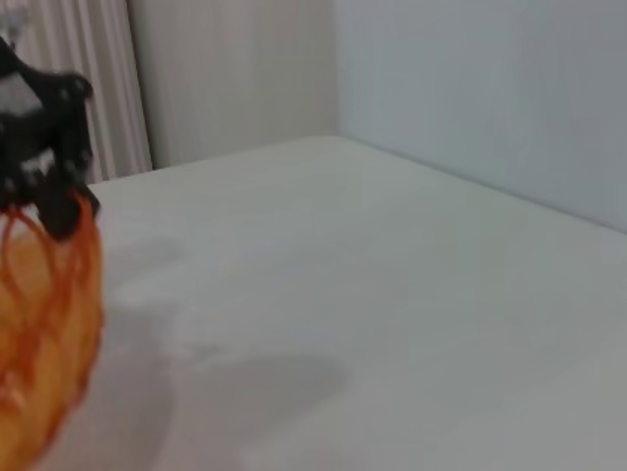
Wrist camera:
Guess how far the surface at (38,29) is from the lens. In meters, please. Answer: That's 1.484 m.
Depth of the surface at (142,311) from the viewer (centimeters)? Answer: Approximately 52.9 cm.
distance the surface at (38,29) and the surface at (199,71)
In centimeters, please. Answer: approx 36.2 cm
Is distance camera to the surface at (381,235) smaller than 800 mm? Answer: Yes
